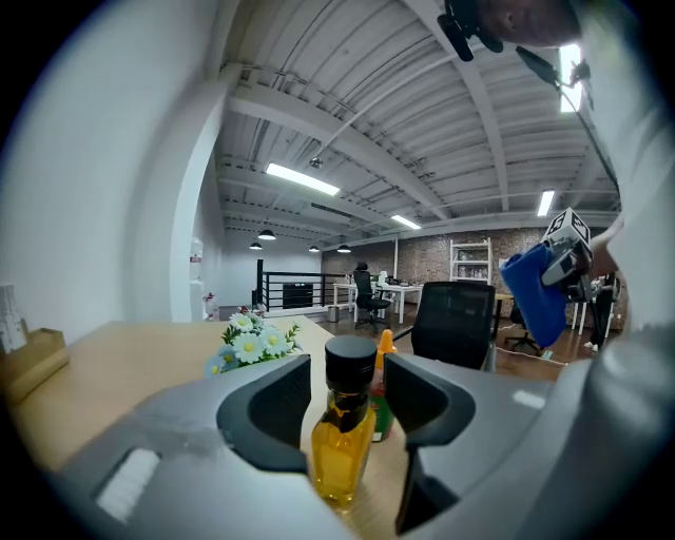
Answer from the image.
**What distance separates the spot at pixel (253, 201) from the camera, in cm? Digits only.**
408.8

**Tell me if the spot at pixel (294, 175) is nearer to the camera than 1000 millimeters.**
no

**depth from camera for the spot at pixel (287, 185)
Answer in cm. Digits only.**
311.8

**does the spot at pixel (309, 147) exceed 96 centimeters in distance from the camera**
yes

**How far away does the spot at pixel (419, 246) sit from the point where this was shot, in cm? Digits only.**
488.5

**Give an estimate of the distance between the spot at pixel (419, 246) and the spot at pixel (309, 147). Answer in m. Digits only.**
4.265

